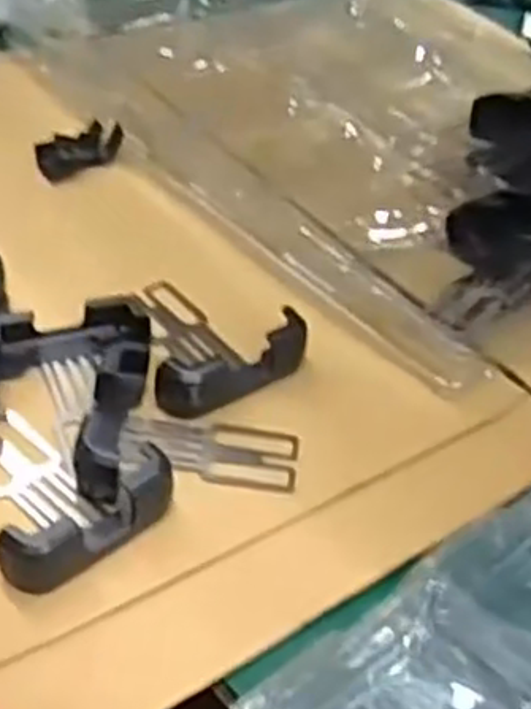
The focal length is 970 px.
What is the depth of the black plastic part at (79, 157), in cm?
70.4
